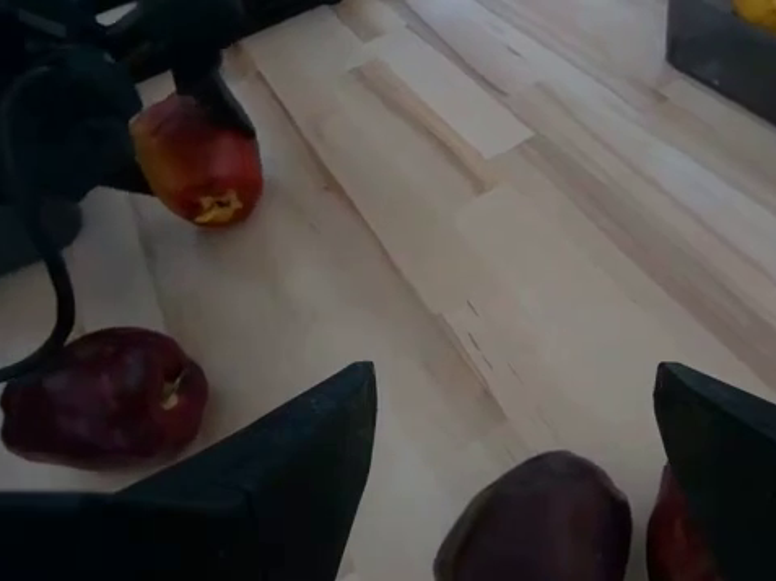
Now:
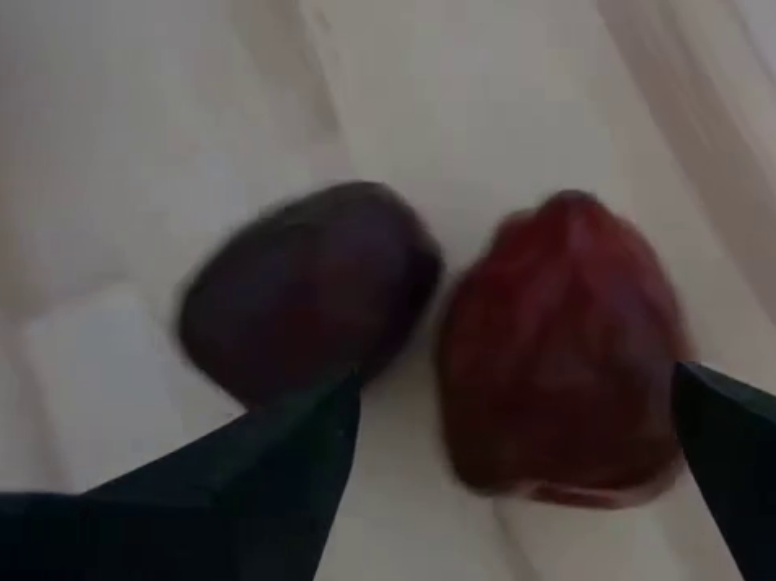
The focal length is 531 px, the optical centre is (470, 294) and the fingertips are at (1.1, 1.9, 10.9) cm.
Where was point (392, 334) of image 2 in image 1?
[616, 565]
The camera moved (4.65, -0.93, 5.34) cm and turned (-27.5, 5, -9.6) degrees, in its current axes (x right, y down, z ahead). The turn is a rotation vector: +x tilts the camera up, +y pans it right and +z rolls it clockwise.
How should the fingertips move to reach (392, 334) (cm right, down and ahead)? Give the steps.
Match in image 1: (616, 565)
Lens distortion: small
Corrected for the turn = (616, 565) rotated by (27.5, -5, 9.6) degrees = (532, 302)
Parallax in x = 532 - 392 = 140 px
Pixels from centre = 532 - 470 = 62 px
Depth = (focal length * move right - pixels from centre * move ahead) / parallax = (531 * 4.65 - 62 * 5.34) / 140 = (2469.15 - 331.08) / 140 = 2138.07 / 140 = 15.3 cm
Right of the camera = (x - centre x) * depth / focal length = (392 - 470) * 15.3 / 531 = -2.2 cm
Down from the camera = (y - centre y) * depth / focal length = (334 - 294) * 15.3 / 531 = 1.2 cm
From the fingertips = (right, down, depth) - fingertips = (-2.2, 1.2, 15.3) - (1.1, 1.9, 10.9) = (-3.3, -0.7, 4.4) cm
If I closed now, would that point be between the fingertips? no
